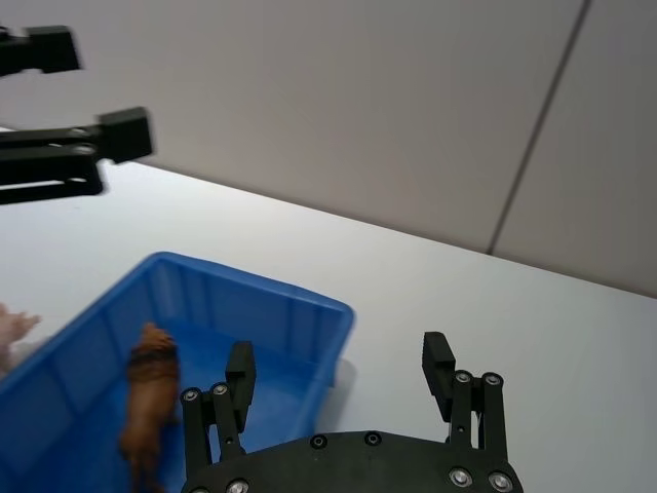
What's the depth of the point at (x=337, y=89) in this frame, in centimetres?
Somewhere near 47 centimetres.
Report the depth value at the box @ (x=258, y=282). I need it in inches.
I'd say 13 inches.
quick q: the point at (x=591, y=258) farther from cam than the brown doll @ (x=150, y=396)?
yes
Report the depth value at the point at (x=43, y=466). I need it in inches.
I'd say 10 inches.
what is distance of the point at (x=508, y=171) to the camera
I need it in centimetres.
The point at (x=508, y=171) sits about 45 centimetres away.
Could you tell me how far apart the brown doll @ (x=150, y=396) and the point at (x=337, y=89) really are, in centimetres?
It's about 37 centimetres.
